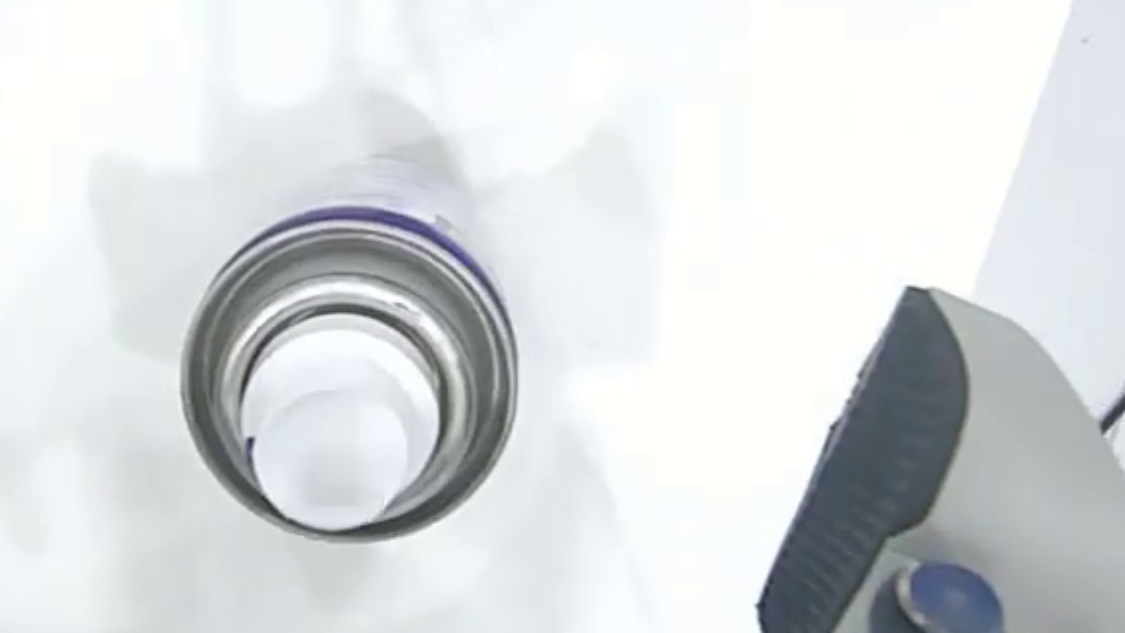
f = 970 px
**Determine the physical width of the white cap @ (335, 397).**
2.3cm

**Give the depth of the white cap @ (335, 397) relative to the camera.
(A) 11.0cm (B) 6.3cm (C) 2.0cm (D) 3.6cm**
(A)

